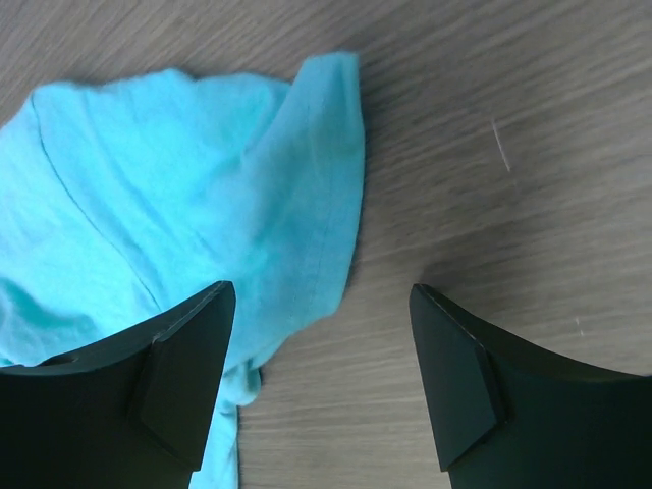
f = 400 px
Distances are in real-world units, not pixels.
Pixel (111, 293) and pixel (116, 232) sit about 4.7 cm from each other.
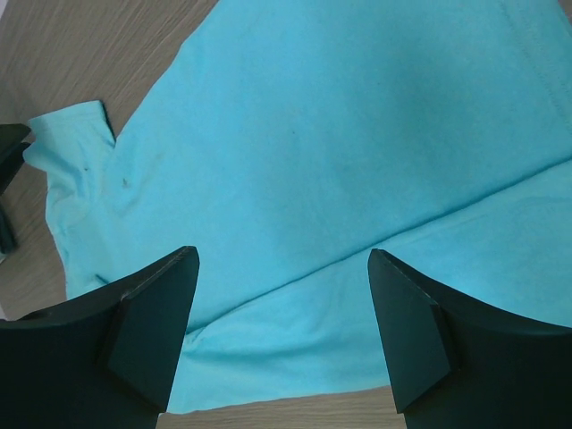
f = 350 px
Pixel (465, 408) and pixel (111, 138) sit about 40.9 cm from each other.
